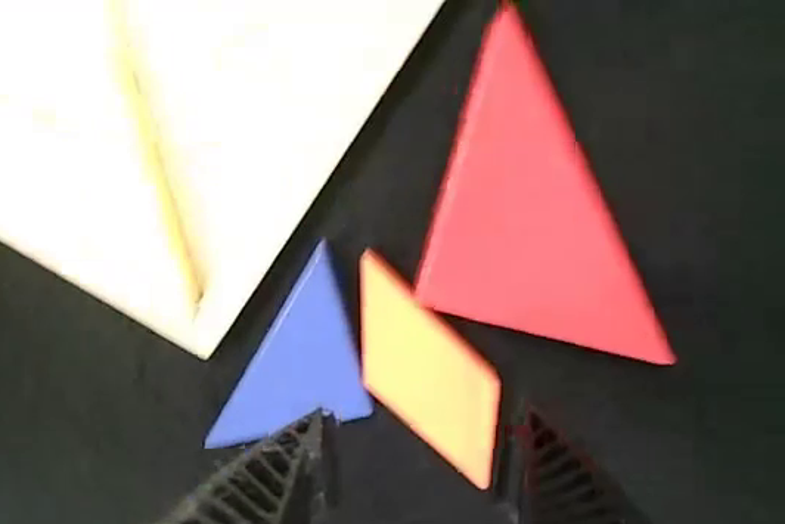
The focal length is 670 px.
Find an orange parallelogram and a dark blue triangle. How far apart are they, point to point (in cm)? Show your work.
Orange parallelogram: at (428, 369), depth ≈ 17.7 cm
Dark blue triangle: at (295, 363), depth ≈ 17.3 cm
Offset in the image plane ≈ 3.5 cm
Depth offset = 17.7 - 17.3 = 0.4 cm
Distance = √(offset in the image plane² + depth offset²) = √(3.5² + 0.4²) = 3.5 cm
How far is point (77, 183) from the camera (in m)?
0.157
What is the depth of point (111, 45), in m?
0.145
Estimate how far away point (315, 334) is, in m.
0.169
